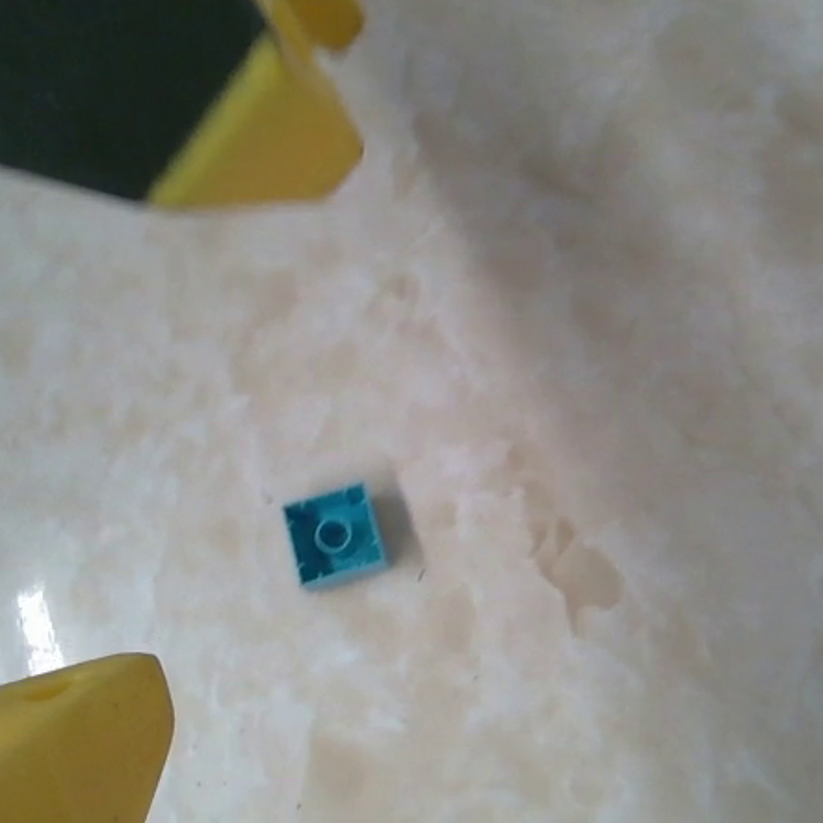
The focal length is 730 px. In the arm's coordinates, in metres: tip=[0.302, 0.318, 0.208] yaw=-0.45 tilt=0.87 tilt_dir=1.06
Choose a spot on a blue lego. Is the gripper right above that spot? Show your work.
Blue lego: pixel (331, 526)
Where the gripper would land: (470, 724)
Error right in the image ≈ -0.054 m
Error up in the image ≈ 0.067 m
Image right, in the arm's axes = (cos(yaw), sin(yaw)) = (cos(-0.45), sin(-0.45)) = (0.900, -0.435)
Image up, in the arm's axes = (-sin(yaw), cos(yaw)) = (0.435, 0.900)
Move = error right * image right + error up * image up = -0.054 * (0.900, -0.435) + 0.067 * (0.435, 0.900) = (-0.019, 0.084) m
New position = tip + move = (0.302, 0.318) + (-0.019, 0.084) = (0.283, 0.402) m
Distance to move = sqrt((-0.019)^2 + 0.084^2) = 0.086 m
Lined up (within 0.02 m)? 0.086 >= 0.02, so no
